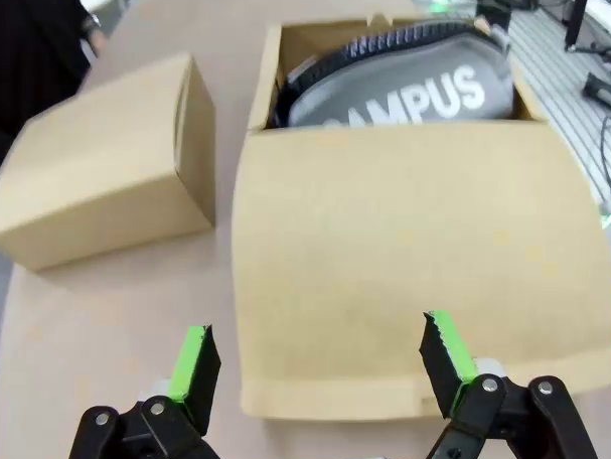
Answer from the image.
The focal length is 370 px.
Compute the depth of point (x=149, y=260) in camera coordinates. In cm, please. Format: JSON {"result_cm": 32}
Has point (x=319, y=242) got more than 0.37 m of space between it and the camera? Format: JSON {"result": false}
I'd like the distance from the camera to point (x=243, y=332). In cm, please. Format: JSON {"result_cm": 21}
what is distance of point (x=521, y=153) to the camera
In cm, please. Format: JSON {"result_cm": 22}
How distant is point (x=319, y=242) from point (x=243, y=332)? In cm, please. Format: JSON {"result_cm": 7}
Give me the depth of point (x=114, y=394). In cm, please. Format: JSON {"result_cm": 26}
